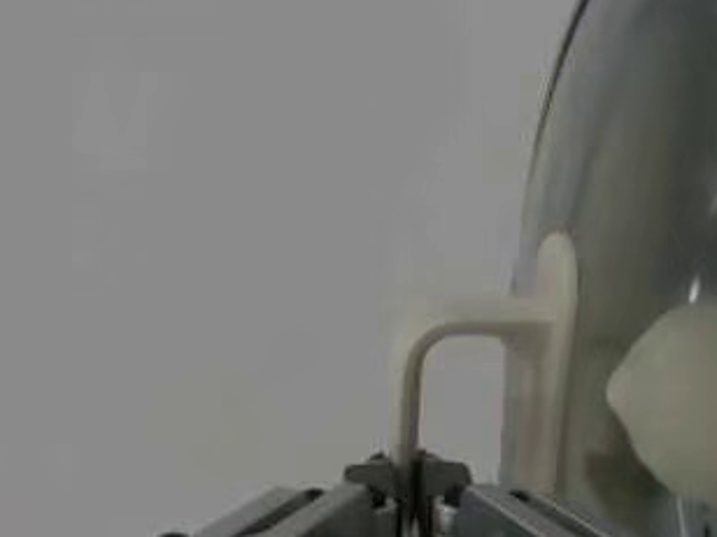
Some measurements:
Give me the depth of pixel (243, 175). 49.8 cm from the camera.
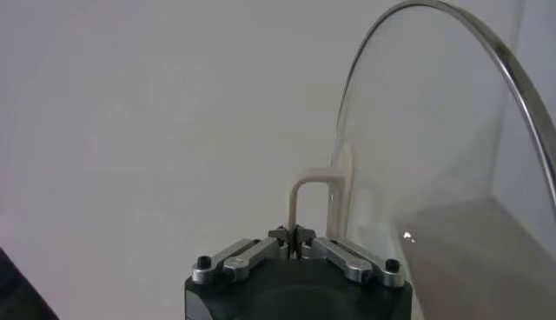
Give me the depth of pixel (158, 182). 68.3 cm from the camera.
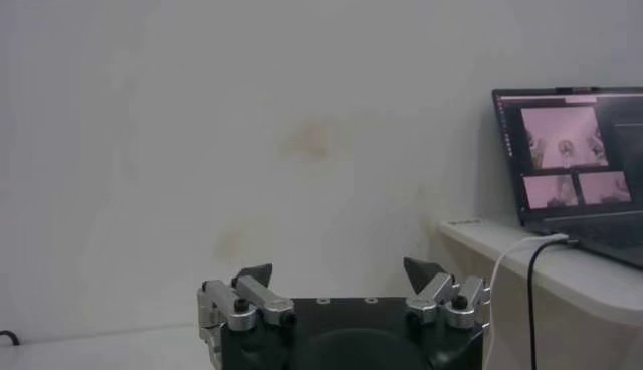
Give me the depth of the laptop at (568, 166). 57.4 cm from the camera.
